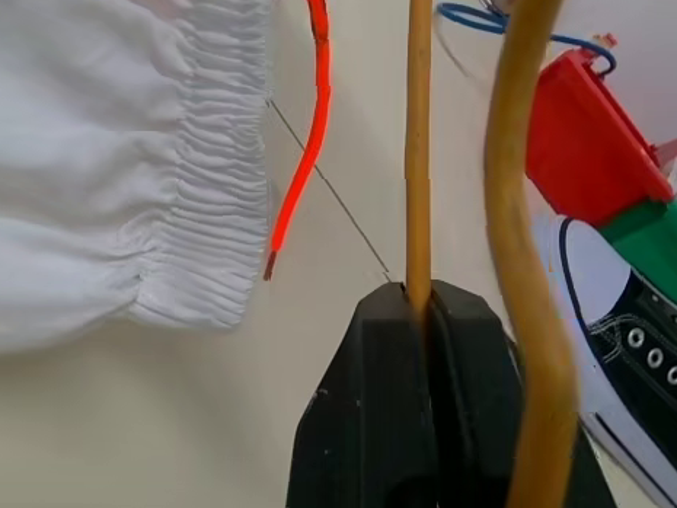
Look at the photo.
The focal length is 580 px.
The camera is separated from pixel (9, 302) by 5.0 in.
From the lens, pixel (29, 379) is about 5.6 in away.
Along the camera's viewing axis, pixel (197, 21) is 4.4 in out.
Of pixel (306, 441) and pixel (636, 40), the one nearer the lens is pixel (306, 441).
The distance from the camera to pixel (661, 121) comes out to 20.6 in.
The estimated distance from pixel (197, 21) to pixel (661, 121) is 21.0 in.
